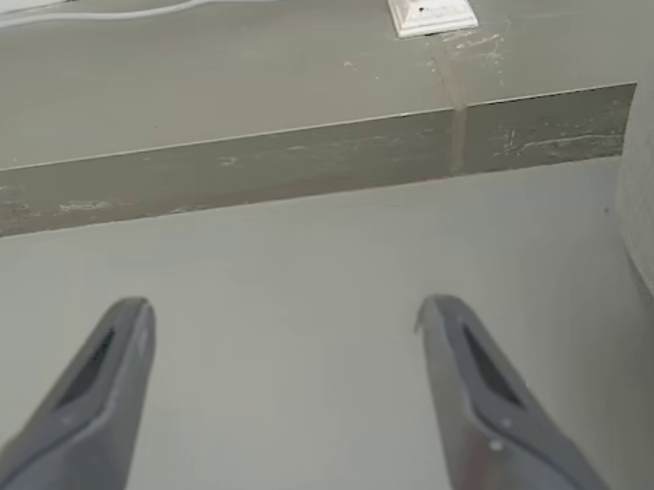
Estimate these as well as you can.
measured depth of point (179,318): 523 mm
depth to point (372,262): 545 mm
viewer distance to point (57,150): 575 mm
